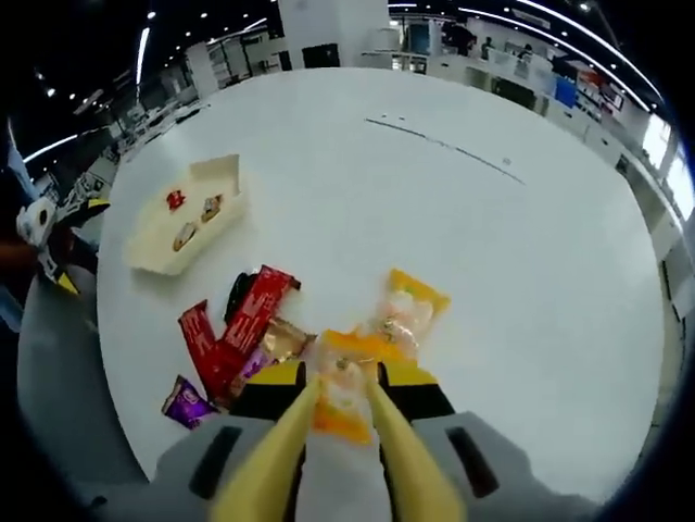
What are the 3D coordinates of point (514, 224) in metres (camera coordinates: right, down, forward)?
(0.185, -0.042, 0.197)

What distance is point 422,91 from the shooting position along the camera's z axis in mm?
478

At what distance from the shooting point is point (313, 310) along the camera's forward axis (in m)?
0.173

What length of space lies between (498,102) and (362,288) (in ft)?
2.472

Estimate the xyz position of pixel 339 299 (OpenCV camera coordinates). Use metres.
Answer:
(-0.004, 0.028, 0.176)

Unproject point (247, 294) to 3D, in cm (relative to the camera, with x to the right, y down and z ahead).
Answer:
(-7.8, 2.4, 16.9)

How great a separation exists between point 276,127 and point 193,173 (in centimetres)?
19.6

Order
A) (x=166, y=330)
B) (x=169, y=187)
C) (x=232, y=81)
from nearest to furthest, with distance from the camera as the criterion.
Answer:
(x=166, y=330), (x=169, y=187), (x=232, y=81)

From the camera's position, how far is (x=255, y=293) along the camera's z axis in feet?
0.550

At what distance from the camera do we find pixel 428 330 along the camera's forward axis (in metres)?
0.153

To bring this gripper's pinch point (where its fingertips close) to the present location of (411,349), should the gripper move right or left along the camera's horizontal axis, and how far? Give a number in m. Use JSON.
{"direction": "right", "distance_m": 0.033}

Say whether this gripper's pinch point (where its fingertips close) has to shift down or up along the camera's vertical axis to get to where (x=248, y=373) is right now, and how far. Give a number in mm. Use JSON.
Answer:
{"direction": "down", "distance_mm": 19}

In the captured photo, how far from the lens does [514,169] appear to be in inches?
9.94

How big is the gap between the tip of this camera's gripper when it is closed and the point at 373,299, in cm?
5.4

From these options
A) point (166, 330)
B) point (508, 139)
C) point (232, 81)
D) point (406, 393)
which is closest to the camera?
point (406, 393)

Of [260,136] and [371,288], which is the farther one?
[260,136]

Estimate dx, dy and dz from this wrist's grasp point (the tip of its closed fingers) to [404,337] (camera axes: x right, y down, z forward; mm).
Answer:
(28, -6, 15)

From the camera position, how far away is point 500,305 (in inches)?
6.05

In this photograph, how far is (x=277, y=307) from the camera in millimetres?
168

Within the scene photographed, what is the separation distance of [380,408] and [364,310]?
0.328ft

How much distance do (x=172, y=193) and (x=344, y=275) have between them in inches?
12.46

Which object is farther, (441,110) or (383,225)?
(441,110)

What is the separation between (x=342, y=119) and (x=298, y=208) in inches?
10.23

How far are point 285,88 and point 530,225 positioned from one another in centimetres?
88.3

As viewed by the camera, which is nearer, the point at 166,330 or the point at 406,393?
the point at 406,393

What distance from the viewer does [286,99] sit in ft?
1.760

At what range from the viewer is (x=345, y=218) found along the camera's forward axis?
0.733 ft
